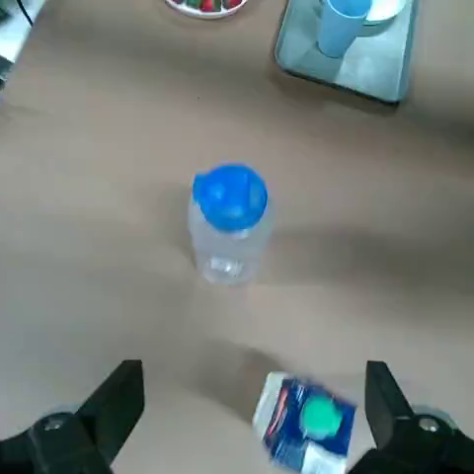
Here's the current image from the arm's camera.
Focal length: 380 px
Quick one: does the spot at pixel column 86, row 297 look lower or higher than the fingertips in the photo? higher
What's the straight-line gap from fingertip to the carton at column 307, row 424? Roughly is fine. 0.23 m
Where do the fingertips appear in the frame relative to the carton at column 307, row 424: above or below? above
